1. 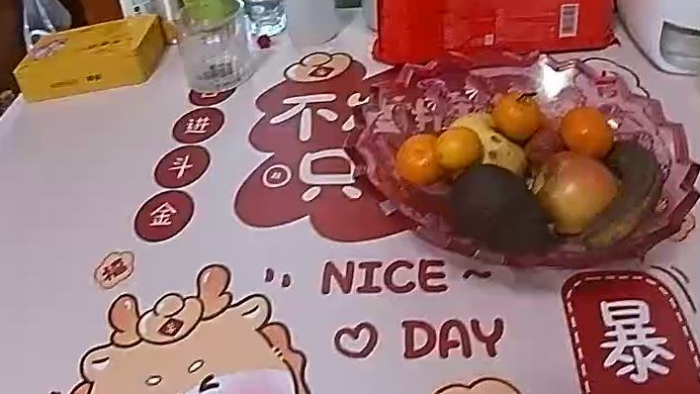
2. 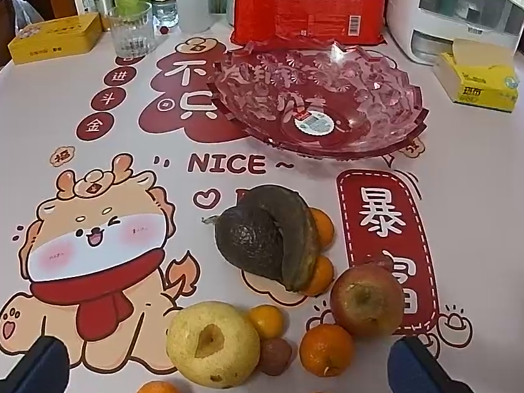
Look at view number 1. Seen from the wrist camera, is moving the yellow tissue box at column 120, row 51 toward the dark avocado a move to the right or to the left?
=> right
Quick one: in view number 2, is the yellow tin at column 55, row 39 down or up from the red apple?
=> up
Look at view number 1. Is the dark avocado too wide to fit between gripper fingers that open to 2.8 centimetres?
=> Yes
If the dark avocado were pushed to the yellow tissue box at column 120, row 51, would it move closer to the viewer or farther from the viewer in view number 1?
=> farther
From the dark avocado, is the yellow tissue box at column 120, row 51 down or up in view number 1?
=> up
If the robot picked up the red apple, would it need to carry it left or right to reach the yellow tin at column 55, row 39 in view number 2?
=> left
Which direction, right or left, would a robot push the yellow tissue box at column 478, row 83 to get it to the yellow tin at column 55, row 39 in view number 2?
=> left
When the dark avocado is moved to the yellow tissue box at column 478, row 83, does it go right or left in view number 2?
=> right
